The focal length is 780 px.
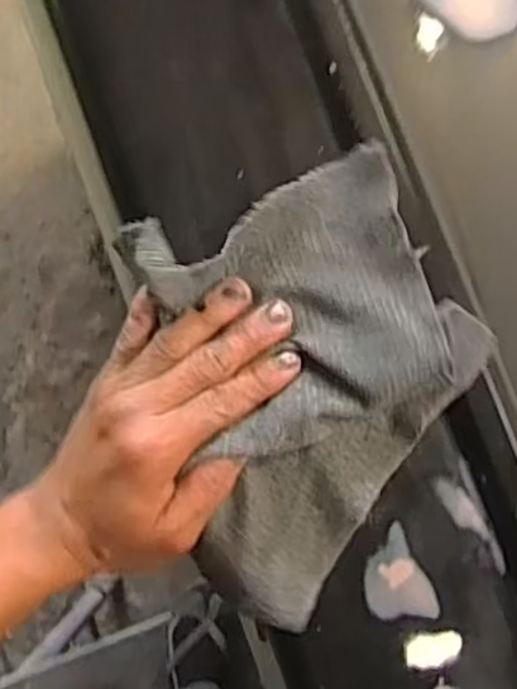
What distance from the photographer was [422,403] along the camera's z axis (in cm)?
38.0

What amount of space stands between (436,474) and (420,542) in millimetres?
34

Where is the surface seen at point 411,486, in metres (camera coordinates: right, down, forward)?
(0.075, 0.068, 0.386)

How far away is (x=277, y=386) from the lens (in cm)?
37.7

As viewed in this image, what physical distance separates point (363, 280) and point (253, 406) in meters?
0.08

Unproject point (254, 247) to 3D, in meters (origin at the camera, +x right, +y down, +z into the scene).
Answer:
(-0.002, -0.049, 0.387)

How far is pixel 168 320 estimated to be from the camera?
0.38 m

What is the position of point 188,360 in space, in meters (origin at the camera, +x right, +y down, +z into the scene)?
(-0.033, 0.007, 0.373)

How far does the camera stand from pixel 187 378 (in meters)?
0.37

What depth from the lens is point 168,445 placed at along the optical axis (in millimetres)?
359

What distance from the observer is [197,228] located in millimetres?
387

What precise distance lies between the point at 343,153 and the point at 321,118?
2.3 cm

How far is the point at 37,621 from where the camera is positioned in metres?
2.36

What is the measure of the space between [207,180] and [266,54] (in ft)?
0.24

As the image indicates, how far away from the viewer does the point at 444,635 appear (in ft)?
1.27

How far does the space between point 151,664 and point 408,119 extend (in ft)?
4.16

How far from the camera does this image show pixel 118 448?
358 millimetres

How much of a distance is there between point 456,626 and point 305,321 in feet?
0.54
